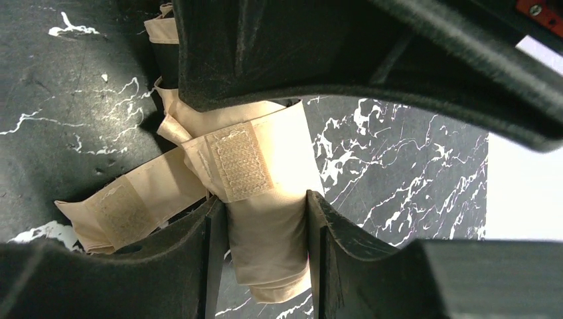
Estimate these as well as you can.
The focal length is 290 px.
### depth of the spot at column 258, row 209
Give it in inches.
5.0in

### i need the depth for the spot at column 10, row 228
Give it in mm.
104mm

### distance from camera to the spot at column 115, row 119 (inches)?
4.8in

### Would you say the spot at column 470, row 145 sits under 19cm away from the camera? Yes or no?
no

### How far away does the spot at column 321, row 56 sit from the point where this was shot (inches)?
3.0in

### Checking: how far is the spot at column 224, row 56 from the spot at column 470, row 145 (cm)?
45.9cm

